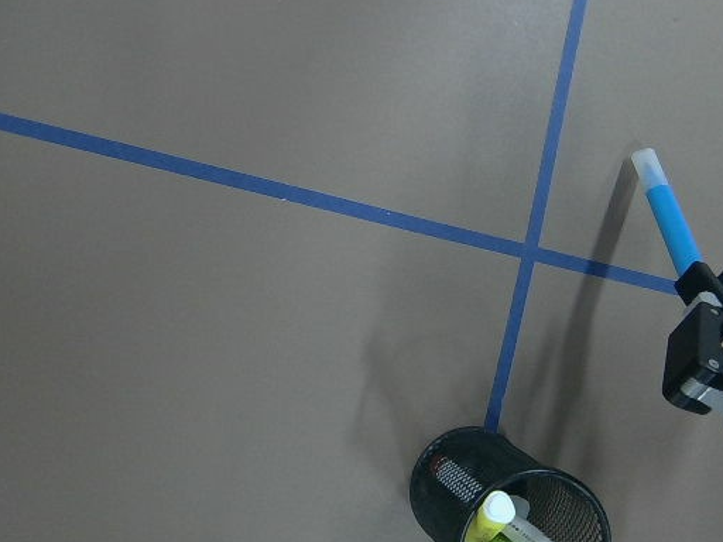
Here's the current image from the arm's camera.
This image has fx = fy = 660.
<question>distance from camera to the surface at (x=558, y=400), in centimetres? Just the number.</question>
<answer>46.5</answer>
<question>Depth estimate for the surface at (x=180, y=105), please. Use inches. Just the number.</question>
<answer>15.9</answer>
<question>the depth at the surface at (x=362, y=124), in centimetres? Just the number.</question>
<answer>42.7</answer>
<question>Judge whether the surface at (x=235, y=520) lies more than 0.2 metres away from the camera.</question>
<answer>Yep</answer>
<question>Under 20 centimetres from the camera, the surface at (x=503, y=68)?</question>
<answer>Nope</answer>
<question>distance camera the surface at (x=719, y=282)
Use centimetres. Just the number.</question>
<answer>36.9</answer>
